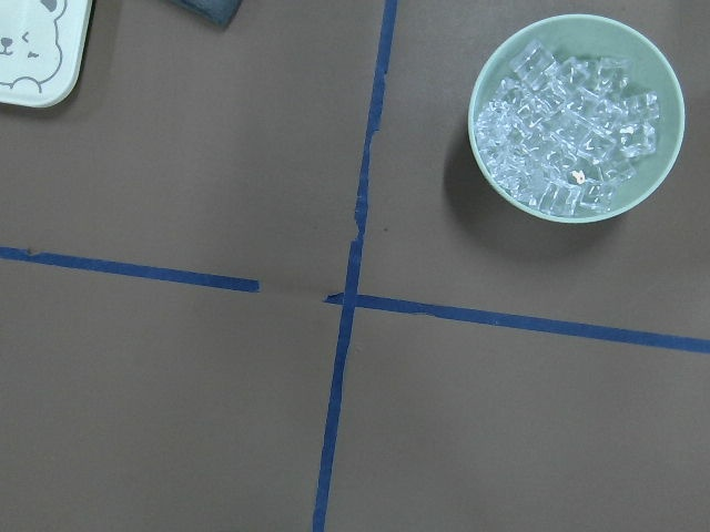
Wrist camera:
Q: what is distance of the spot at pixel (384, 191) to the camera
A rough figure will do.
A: 40 cm
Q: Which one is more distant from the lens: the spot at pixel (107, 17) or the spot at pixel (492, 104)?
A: The spot at pixel (107, 17)
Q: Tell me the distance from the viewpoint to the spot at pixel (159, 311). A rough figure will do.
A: 41 cm
